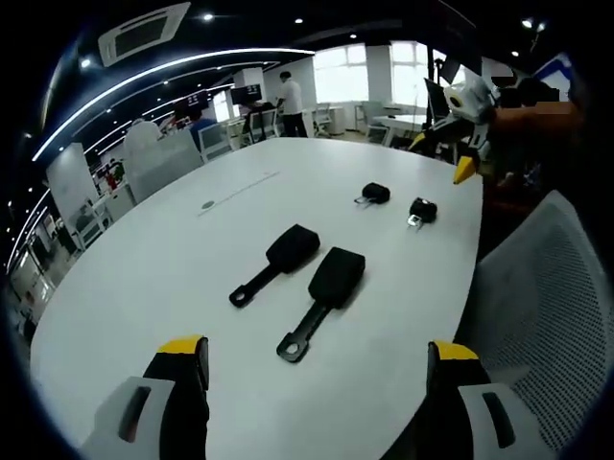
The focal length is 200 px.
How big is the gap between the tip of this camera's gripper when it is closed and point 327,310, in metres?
0.115

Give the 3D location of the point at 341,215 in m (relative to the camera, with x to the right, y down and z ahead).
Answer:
(0.046, -0.054, 0.376)

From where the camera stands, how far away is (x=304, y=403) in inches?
5.95

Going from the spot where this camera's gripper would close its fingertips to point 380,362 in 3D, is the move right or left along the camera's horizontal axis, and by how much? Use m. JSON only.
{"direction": "right", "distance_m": 0.062}

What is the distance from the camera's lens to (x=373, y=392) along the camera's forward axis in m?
0.153

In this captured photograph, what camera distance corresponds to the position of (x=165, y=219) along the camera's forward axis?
1.513ft

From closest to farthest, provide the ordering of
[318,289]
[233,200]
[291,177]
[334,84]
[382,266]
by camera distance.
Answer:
[318,289]
[382,266]
[233,200]
[291,177]
[334,84]

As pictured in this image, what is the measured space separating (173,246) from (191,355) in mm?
385

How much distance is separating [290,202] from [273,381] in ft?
1.142

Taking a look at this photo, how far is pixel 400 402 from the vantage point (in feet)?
0.455

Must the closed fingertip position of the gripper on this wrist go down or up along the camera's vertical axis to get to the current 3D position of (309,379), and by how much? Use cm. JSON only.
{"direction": "down", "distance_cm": 7.6}

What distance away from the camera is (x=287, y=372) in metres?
0.178

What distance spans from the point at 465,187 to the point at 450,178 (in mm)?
61

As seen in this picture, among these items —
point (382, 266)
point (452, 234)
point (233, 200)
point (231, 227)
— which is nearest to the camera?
point (382, 266)

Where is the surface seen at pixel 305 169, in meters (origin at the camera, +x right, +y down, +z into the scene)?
(-0.033, -0.225, 0.579)

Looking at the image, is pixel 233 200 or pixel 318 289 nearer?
pixel 318 289

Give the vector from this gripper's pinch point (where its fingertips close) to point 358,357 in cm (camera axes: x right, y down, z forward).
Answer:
(4.0, 5.9, 6.8)

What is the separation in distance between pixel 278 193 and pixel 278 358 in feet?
1.238

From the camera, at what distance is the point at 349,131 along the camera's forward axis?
413.6 cm

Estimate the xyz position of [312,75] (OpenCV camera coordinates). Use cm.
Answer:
(-10.5, -408.6, 365.0)

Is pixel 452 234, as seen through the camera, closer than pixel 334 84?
Yes

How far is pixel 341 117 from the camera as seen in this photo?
3933 mm

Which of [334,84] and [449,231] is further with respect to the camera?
[334,84]

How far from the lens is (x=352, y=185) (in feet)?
1.528

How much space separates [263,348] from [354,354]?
100 mm

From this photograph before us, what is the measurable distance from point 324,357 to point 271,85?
569.9 cm

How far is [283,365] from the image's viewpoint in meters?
0.184
